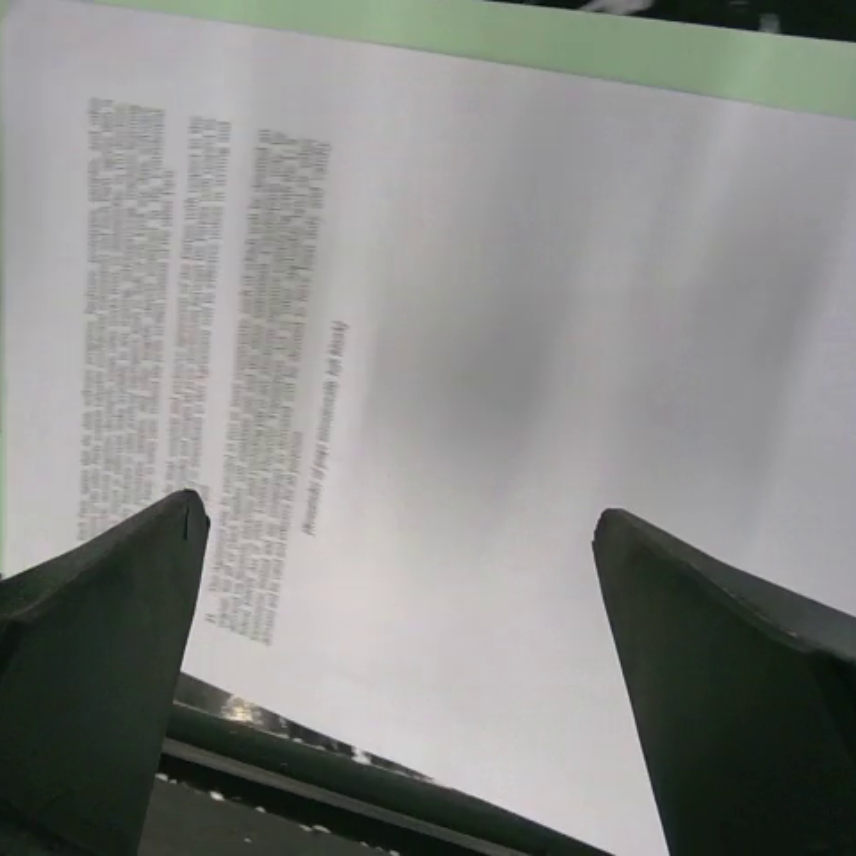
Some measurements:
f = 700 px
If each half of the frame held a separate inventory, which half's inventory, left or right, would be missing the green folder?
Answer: Left
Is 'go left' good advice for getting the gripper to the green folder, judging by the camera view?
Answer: No
